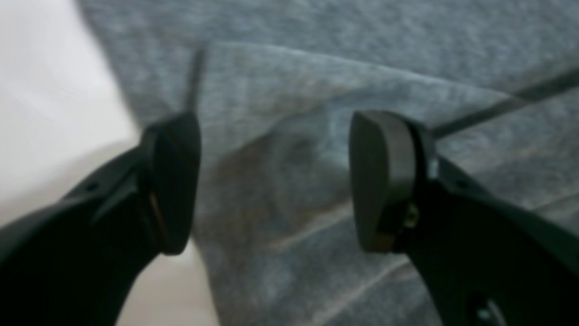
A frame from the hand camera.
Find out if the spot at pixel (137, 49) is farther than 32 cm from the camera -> No.
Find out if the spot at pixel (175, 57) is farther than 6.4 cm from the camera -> Yes.
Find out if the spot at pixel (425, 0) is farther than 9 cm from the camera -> Yes.
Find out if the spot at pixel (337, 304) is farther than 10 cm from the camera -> Yes.
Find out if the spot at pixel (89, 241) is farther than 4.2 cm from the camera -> Yes.
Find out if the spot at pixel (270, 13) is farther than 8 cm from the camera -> Yes.
